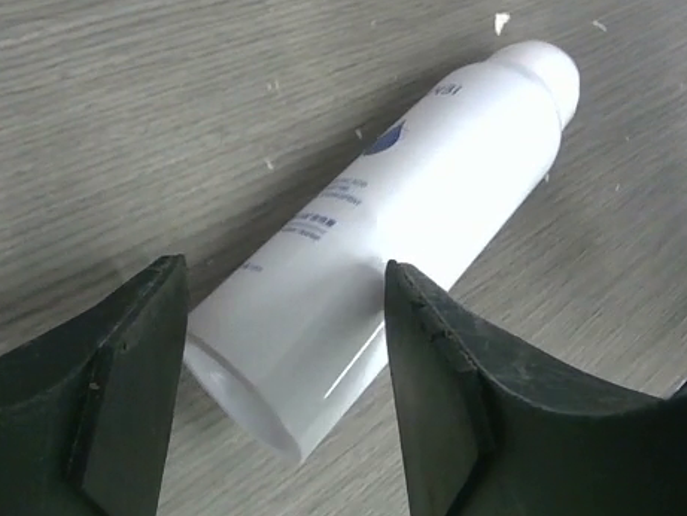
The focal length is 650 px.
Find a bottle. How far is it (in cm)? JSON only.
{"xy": [286, 334], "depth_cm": 14.2}
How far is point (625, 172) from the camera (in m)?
0.282
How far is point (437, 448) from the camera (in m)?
0.090
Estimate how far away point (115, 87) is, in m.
0.161
